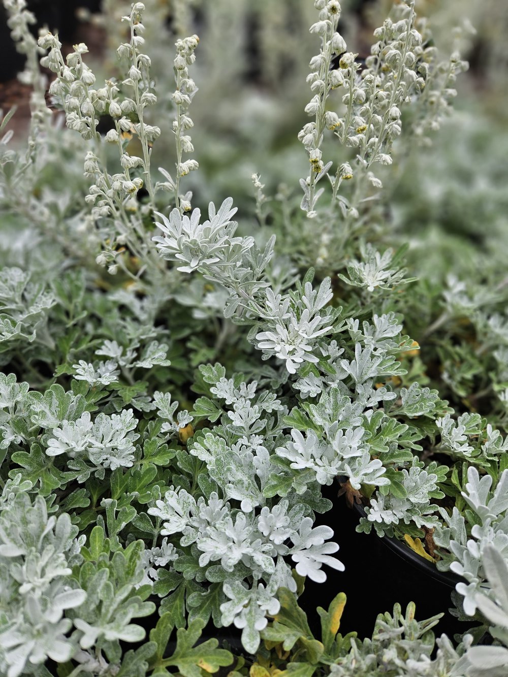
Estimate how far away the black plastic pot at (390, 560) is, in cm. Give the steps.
Edge pixels: (309, 624), (472, 624)
Actual size ≈ 9.8 cm
Size in the image = 472 - 309 = 163 px
Focal length ≈ 820 px
Depth = focal length · actual size / size in the image = 820 · 9.8 / 163 = 49.3 cm
